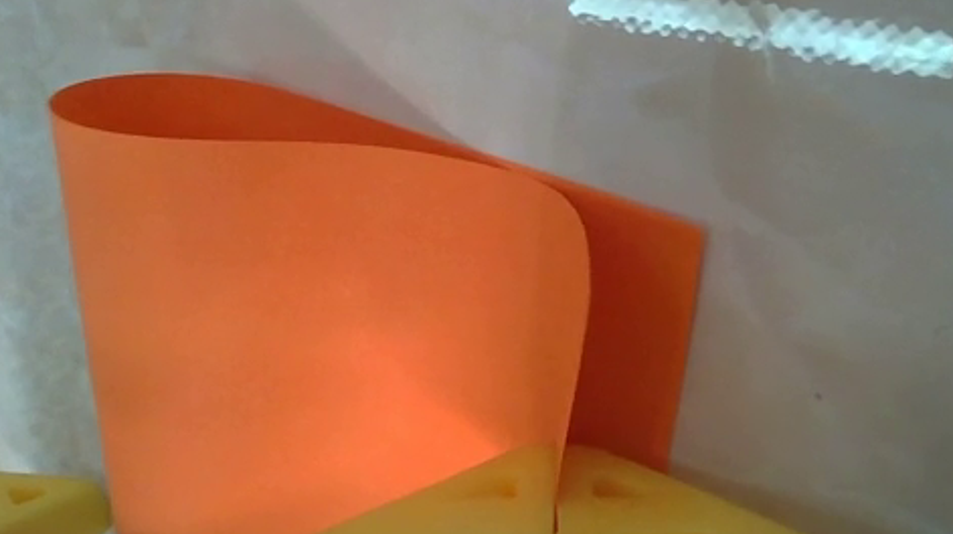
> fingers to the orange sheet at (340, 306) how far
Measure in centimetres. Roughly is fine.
Around 4 cm, I'd say.
